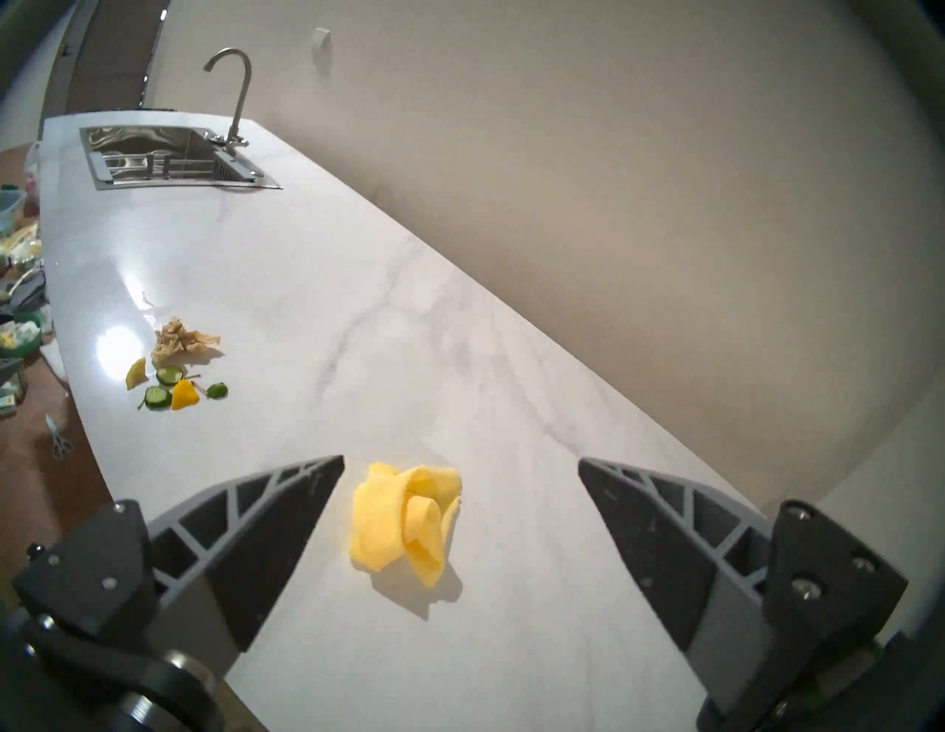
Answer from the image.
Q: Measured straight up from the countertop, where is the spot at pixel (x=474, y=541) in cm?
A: 0.0
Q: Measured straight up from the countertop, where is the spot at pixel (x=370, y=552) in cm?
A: 2.4
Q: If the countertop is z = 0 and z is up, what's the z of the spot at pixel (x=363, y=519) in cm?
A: 3.3
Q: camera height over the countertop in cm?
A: 34.6
